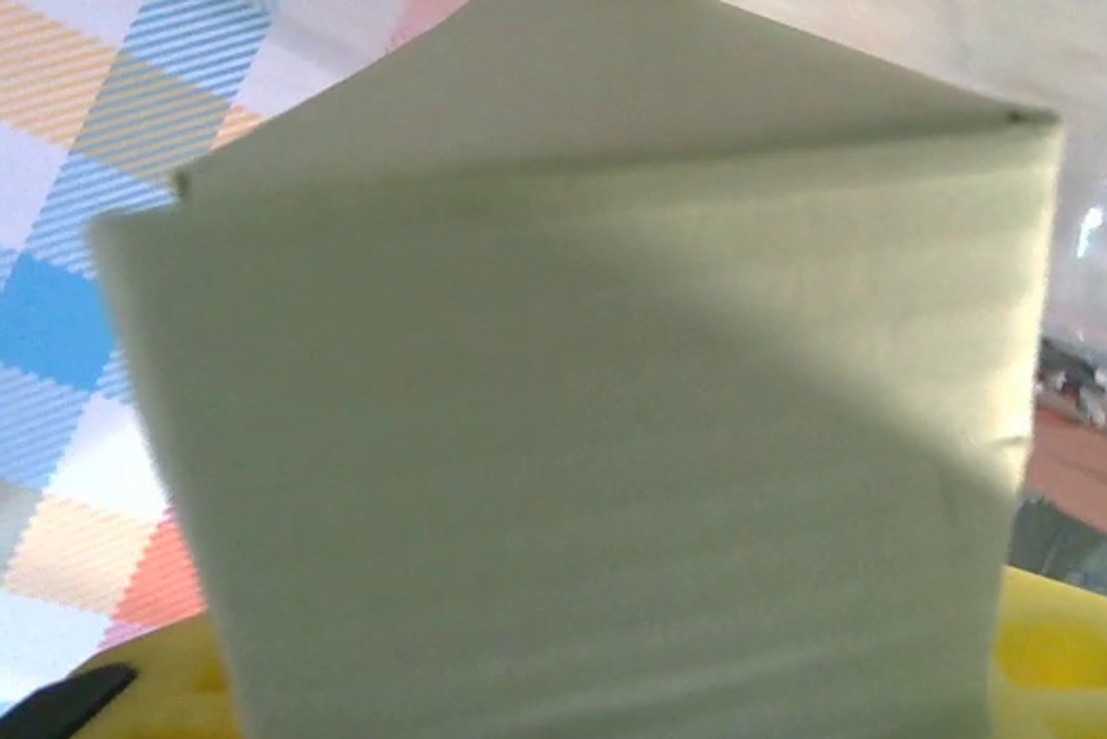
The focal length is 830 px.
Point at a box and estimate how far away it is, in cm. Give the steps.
Position in the image: (602, 426)
Opposite edges: (131, 372), (1032, 372)
Size in the image = 1032 − 131 = 901 px
Actual size ≈ 4.9 cm
Distance from the camera = focal length × actual size ÷ size in the image = 830 × 4.9 ÷ 901 = 4.5 cm
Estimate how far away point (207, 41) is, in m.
0.662
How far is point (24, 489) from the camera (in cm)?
65.9
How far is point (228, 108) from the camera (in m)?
0.673
